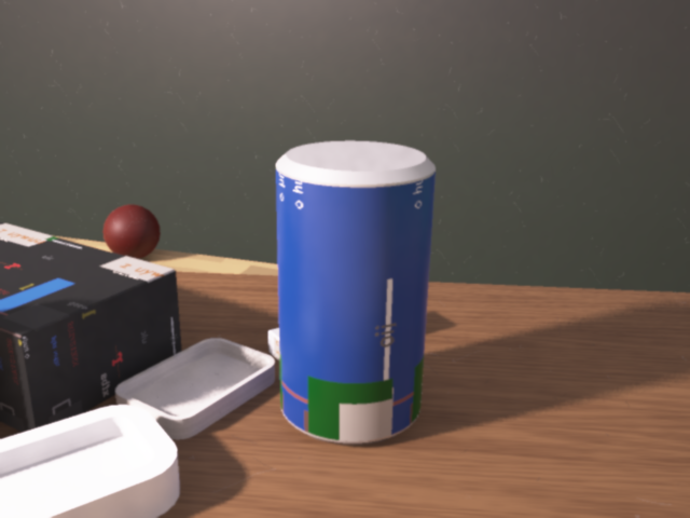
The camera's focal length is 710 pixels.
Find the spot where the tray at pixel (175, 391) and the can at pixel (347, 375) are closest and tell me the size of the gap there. about 1 cm
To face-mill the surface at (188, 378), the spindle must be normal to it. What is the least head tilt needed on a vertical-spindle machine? about 0°
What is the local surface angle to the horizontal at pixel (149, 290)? about 90°
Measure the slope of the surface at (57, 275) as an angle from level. about 0°
